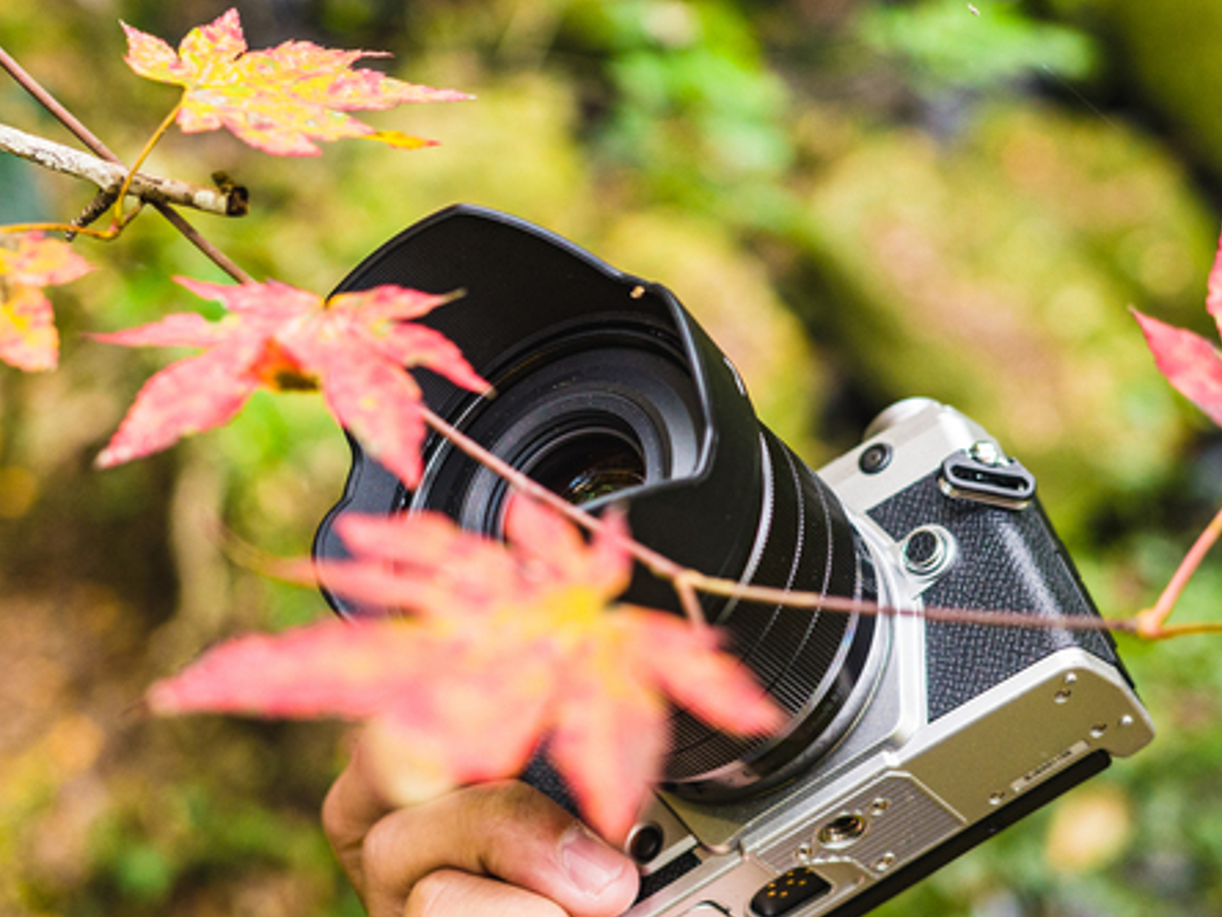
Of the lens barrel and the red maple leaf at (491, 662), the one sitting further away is the lens barrel.
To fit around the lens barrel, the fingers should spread 8.1 centimetres.
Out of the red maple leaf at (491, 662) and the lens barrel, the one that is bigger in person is the lens barrel.
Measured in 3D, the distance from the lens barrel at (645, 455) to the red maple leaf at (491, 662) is 8.1 centimetres.
